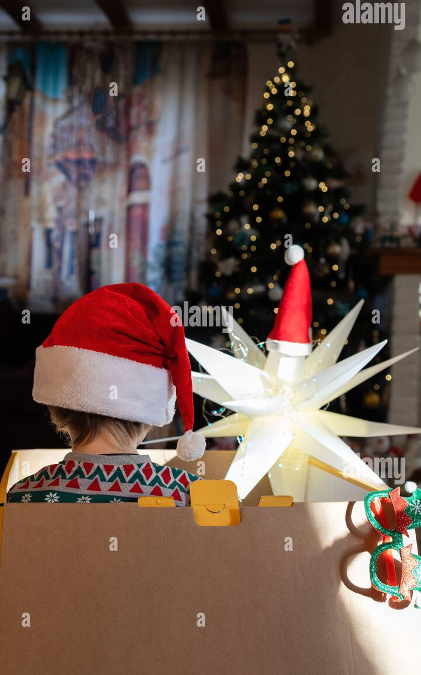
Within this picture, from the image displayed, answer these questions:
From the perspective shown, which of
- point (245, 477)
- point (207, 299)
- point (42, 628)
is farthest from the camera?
point (207, 299)

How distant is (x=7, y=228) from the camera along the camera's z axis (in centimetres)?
519

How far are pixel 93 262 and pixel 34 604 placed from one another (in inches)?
181

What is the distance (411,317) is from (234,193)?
1.27m

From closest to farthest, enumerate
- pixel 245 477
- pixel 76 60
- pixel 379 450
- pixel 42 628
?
pixel 42 628 < pixel 245 477 < pixel 379 450 < pixel 76 60

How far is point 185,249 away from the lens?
16.3 feet

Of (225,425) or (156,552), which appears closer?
(156,552)

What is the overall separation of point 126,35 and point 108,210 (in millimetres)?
1277

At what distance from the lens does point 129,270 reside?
16.5ft

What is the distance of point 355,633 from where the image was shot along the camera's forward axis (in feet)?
1.98

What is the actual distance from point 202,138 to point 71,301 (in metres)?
1.53

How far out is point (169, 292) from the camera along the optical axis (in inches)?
195

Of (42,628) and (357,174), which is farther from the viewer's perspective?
(357,174)

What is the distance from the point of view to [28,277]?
517 cm

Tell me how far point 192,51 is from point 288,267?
2.22 m

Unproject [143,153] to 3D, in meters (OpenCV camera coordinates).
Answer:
(-0.49, -1.34, 5.05)

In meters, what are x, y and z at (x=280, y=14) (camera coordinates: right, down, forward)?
(0.49, -2.26, 4.86)

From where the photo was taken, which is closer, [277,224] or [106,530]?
[106,530]

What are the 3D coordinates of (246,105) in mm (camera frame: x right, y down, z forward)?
(259, -1648, 4939)

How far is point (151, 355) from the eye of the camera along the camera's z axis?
2.93 ft

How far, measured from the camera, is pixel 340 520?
0.61m

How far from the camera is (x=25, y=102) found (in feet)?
17.0

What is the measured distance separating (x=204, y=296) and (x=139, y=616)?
13.0 feet
